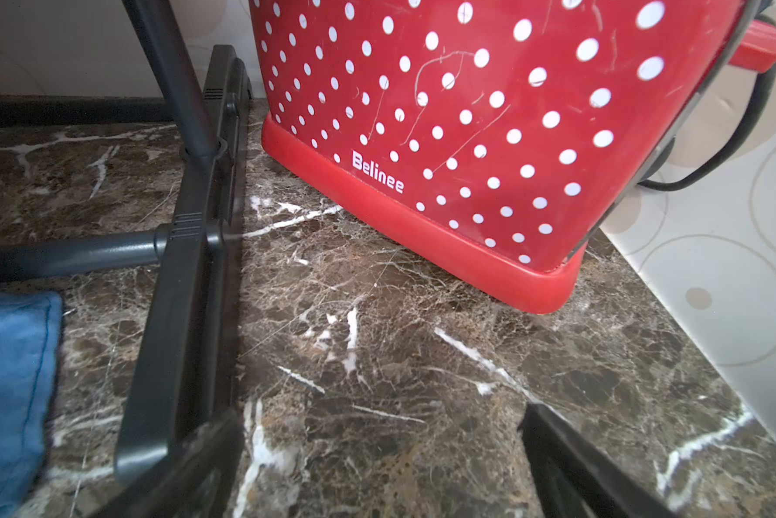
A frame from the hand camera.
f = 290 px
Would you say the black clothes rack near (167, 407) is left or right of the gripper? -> left
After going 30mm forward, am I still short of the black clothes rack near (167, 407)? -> no
